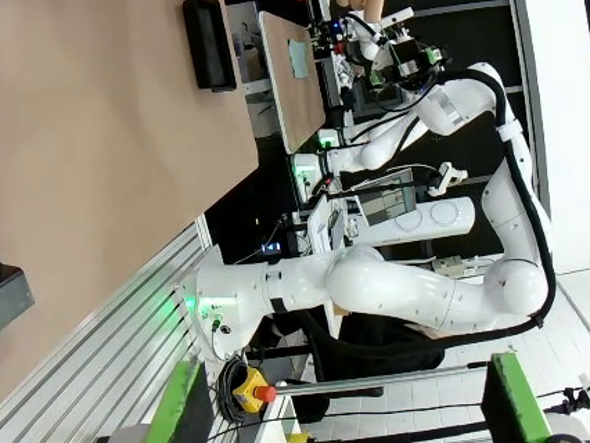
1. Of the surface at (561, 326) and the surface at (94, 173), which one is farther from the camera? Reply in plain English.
The surface at (561, 326) is farther.
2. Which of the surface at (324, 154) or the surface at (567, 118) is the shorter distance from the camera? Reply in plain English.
I'd say the surface at (324, 154).
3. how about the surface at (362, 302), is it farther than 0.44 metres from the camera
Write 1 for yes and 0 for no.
1
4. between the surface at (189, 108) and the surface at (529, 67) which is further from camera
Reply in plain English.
The surface at (529, 67) is more distant.
